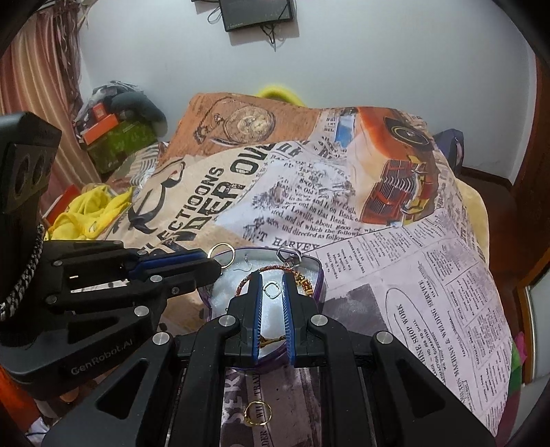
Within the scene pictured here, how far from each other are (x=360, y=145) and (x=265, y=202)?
0.307 metres

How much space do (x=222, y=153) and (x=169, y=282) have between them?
25.6 cm

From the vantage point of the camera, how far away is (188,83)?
1.128 metres

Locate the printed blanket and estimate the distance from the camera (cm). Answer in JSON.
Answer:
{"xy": [413, 292], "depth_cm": 14.1}

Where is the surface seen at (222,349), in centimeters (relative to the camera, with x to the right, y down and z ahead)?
(-1.6, 4.4, 6.6)

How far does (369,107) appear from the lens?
0.536 m

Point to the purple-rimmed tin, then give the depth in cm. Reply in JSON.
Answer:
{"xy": [318, 275], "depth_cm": 14.5}

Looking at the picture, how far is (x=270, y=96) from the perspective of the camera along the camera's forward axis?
1108 mm

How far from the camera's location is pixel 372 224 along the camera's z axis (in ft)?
0.707

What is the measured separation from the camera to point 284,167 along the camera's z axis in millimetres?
271

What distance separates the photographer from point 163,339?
0.063 metres

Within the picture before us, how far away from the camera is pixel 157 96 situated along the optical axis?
1218 mm

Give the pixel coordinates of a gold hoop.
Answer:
[222, 255]

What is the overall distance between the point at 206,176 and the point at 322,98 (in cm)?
112.2

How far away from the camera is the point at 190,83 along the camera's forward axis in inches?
44.47

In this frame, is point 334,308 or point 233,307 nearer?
point 233,307

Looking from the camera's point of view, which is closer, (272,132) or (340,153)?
(340,153)

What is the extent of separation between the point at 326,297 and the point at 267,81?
1299 mm

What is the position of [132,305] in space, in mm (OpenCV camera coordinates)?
(-64, 37, 81)

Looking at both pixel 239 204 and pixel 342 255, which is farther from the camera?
pixel 239 204
